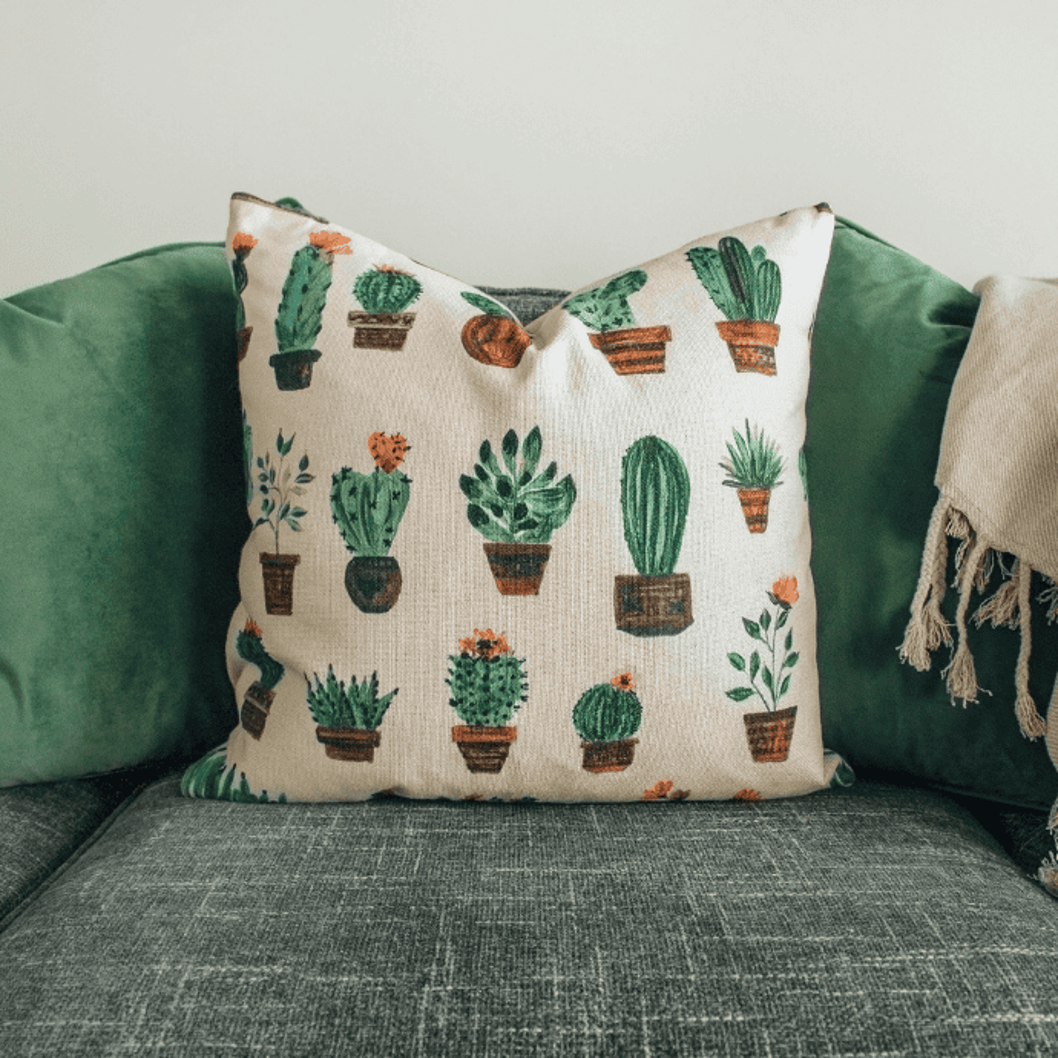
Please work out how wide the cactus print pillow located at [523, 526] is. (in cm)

41.0 centimeters

